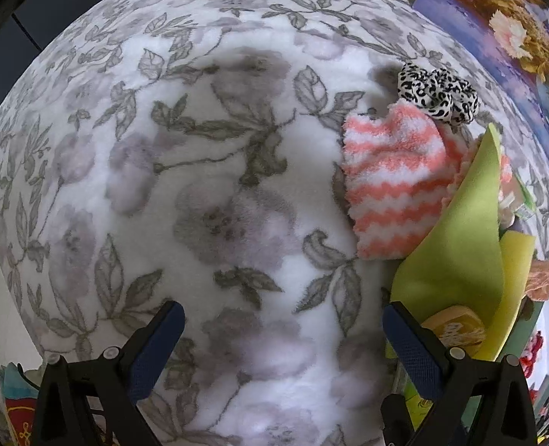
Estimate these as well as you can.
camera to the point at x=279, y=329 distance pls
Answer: Maybe 126 millimeters.
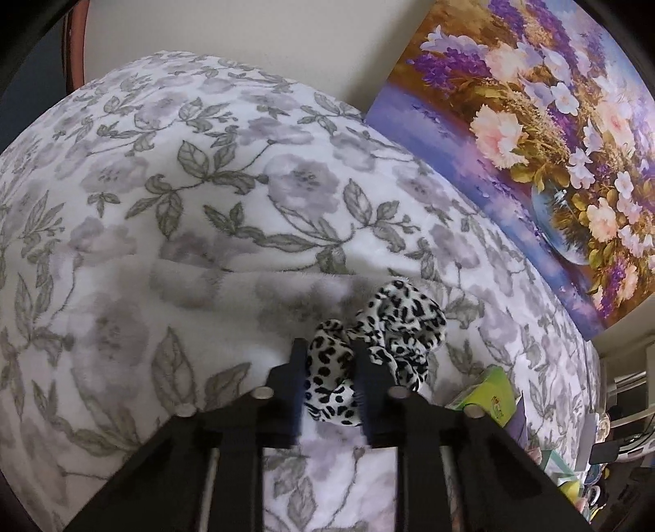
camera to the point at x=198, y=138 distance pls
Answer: Maybe 183 millimeters.
